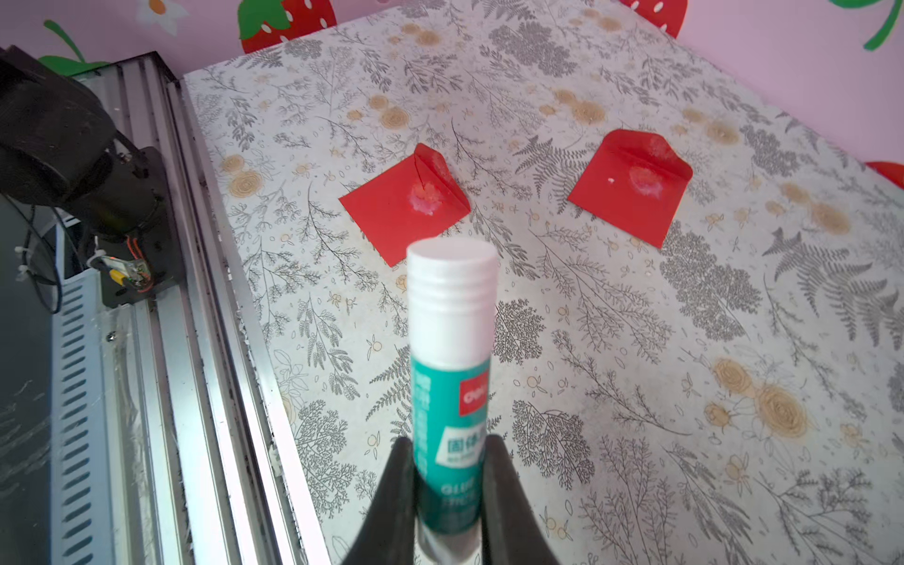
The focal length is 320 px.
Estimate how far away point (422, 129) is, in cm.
40.9
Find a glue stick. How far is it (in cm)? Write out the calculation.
Pixel: (450, 343)
Edges: (412, 400), (487, 400)
Size in the image = 487 - 412 = 75 px
True size ≈ 1.7 cm
Distance from the camera = focal length · true size / size in the image = 320 · 1.7 / 75 = 7.3 cm
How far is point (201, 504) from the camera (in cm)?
23.4
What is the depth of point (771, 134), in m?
0.40
